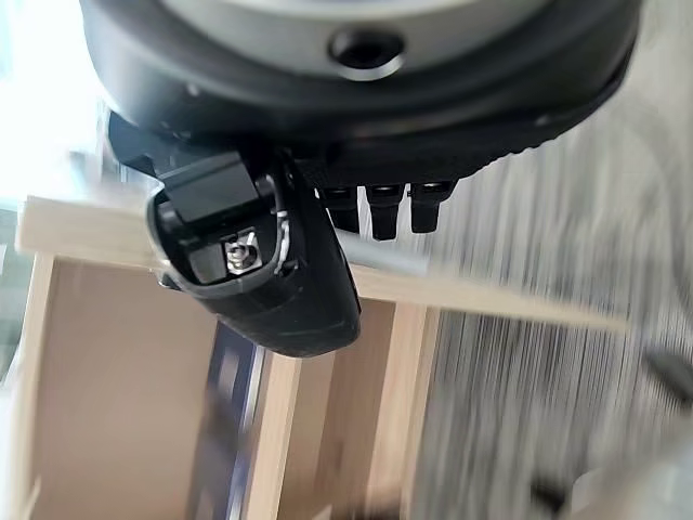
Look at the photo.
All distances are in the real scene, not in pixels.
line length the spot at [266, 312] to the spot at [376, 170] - 35 mm
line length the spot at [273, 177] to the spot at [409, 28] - 28 mm
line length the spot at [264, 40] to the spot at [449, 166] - 39 mm
